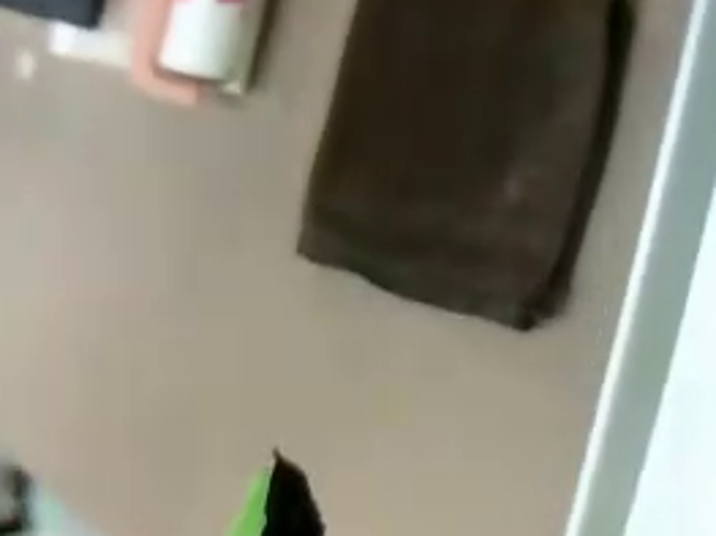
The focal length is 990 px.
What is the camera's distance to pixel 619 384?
1.256ft

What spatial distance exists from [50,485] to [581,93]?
52.7 cm

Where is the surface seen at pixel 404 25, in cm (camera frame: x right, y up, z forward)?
(2.1, 11.9, 48.1)

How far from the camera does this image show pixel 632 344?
380 mm

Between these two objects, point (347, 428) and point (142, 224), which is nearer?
point (347, 428)

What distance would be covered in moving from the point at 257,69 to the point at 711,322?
1.021ft

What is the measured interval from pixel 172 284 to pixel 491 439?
252mm

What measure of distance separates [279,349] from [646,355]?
0.233m

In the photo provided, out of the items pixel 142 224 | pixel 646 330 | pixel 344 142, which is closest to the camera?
pixel 646 330

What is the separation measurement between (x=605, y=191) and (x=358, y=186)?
132 mm

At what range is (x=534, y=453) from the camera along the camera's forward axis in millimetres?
444

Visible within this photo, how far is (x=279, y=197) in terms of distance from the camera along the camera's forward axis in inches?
21.96

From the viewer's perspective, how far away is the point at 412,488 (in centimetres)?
49.3

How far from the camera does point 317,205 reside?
1.684 ft

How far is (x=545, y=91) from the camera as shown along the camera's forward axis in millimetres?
425

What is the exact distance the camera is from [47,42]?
74.5 cm

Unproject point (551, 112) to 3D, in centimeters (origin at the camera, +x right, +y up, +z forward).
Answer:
(8.3, 6.7, 42.4)

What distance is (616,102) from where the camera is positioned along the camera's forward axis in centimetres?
41.6

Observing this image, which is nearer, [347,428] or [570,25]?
[570,25]

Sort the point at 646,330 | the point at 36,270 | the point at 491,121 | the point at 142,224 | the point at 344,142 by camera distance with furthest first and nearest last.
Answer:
the point at 36,270 > the point at 142,224 > the point at 344,142 > the point at 491,121 > the point at 646,330

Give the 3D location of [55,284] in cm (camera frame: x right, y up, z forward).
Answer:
(-22.7, -1.5, 72.4)

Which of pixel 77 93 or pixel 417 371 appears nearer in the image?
pixel 417 371

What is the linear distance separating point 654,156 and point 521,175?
0.061 m
